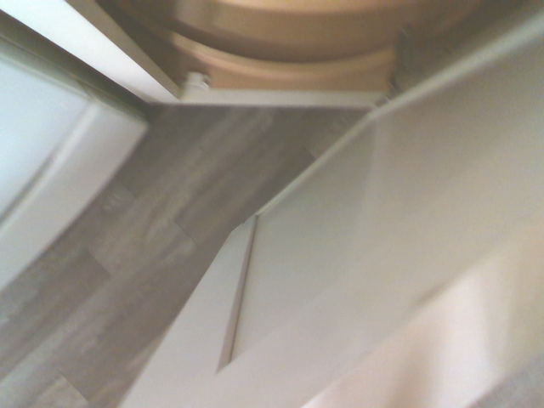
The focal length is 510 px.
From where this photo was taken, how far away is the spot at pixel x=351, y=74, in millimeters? 732
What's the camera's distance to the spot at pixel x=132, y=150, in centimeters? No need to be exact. 87
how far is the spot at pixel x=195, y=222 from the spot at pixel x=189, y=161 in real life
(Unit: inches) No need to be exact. 4
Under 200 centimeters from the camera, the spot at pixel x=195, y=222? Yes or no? yes
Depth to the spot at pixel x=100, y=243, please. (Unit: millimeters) 880
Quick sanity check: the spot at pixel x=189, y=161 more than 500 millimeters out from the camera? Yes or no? yes
